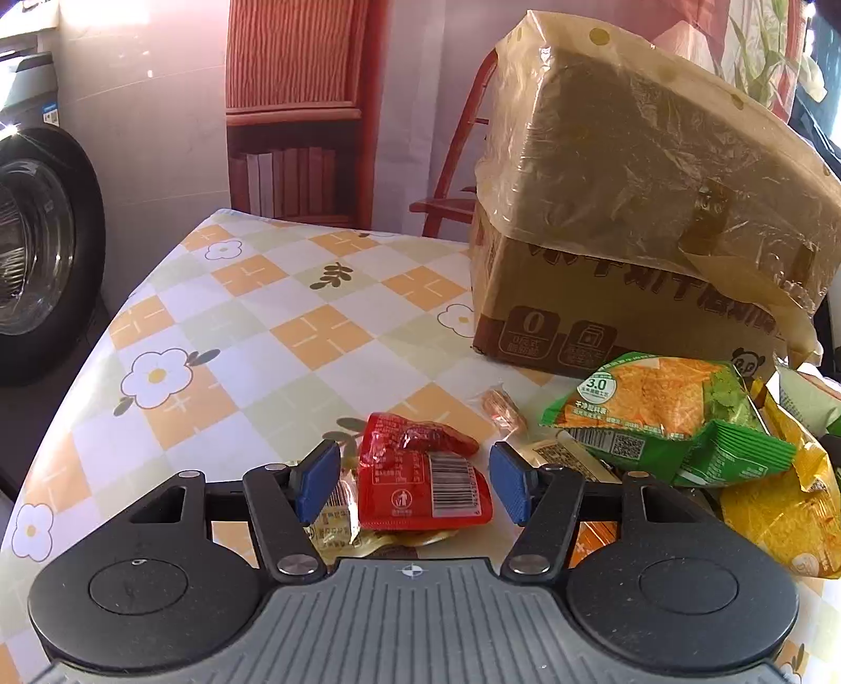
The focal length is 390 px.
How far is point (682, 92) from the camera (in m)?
0.133
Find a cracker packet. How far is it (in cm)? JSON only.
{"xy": [684, 421], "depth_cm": 14.9}
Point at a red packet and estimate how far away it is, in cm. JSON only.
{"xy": [416, 476], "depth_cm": 18.7}
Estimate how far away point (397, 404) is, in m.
0.240
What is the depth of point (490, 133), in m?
0.307
